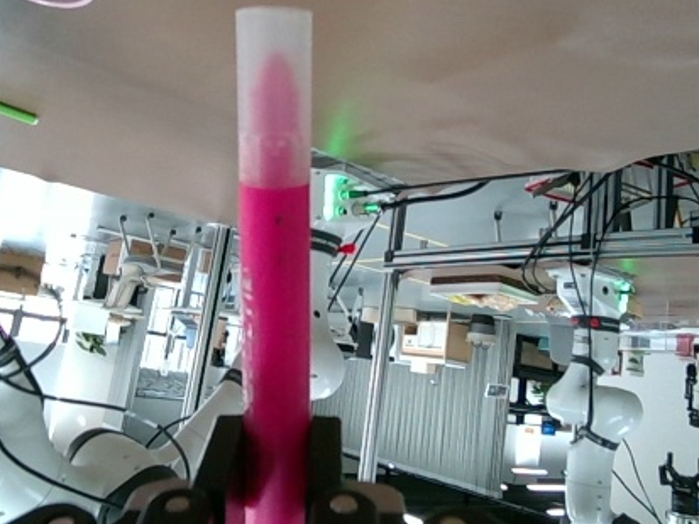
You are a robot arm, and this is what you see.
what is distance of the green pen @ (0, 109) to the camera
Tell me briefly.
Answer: The camera is 102.5 cm from the green pen @ (0, 109).
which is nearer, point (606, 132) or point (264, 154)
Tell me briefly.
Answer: Pretty sure it's point (264, 154).
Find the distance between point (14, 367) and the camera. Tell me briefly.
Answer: Maybe 70.0 cm.
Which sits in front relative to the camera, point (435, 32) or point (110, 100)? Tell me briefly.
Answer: That's point (435, 32).
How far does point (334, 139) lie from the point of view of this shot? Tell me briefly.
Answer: Somewhere near 99.4 cm.
